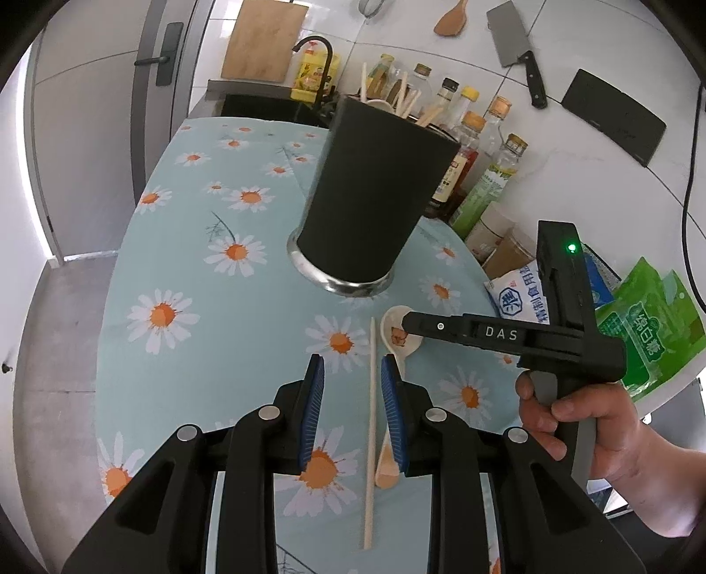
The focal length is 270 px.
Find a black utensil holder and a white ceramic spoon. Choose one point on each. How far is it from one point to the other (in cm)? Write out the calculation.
Black utensil holder: at (375, 194), depth ≈ 19.3 cm
White ceramic spoon: at (397, 335), depth ≈ 24.6 cm
Gap across the image ≈ 11.4 cm
Depth gap = 24.6 − 19.3 = 5.3 cm
Straight-line distance = √(gap across the image² + depth gap²) = √(11.4² + 5.3²) = 12.6 cm
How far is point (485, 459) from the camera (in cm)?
6.4
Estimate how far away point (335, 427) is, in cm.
17.3
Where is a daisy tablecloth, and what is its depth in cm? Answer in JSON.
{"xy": [198, 264], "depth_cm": 22.0}
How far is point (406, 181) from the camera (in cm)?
18.5
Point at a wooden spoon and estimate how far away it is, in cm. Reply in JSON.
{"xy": [386, 468], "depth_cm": 15.7}
